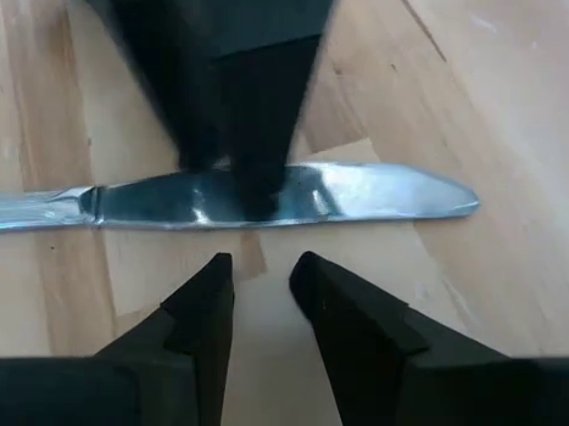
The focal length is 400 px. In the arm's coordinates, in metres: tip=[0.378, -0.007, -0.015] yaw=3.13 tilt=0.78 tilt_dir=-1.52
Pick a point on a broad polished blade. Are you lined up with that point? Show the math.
Broad polished blade: pixel (339, 196)
Where the gripper would land if it went straight down: (278, 276)
Gap right in the image ≈ 0.017 m
Gap up in the image ≈ 0.021 m
Image right, in the arm's axes = (cos(yaw), sin(yaw)) = (cos(3.13), sin(3.13)) = (-1.000, 0.012)
Image up, in the arm's axes = (-sin(yaw), cos(yaw)) = (-0.012, -1.000)
Move = gap right * image right + gap up * image up = 0.017 * (-1.000, 0.012) + 0.021 * (-0.012, -1.000) = (-0.017, -0.021) m
New position = tip + move = (0.378, -0.007) + (-0.017, -0.021) = (0.361, -0.028) m
Length of the move = sqrt((-0.017)^2 + (-0.021)^2) = 0.027 m
Lined up (within 0.02 m)? 0.027 >= 0.02, so no
